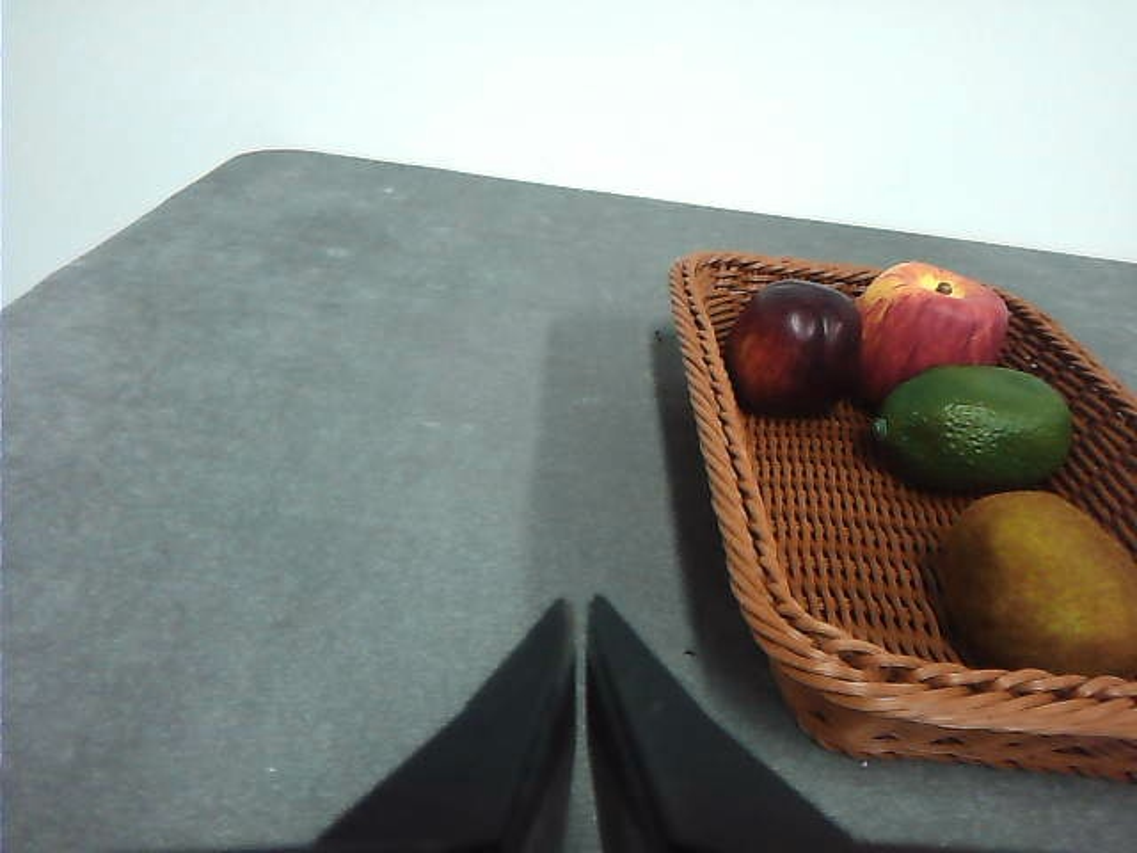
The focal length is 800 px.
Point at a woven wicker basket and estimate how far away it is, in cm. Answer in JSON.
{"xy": [835, 587], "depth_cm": 29.7}
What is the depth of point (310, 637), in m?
0.259
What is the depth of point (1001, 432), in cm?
32.9
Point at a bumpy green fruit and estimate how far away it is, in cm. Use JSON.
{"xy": [974, 427], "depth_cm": 33.0}
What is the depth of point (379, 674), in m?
0.249
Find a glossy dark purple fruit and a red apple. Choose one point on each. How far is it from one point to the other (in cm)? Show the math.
Glossy dark purple fruit: pixel (795, 347), depth ≈ 36.6 cm
Red apple: pixel (931, 324), depth ≈ 36.9 cm
Offset in the image plane ≈ 6.3 cm
Depth offset = 36.9 - 36.6 = 0.3 cm
Distance = sqrt(offset in the image plane^2 + depth offset^2) = sqrt(6.3^2 + 0.3^2) = 6.3 cm
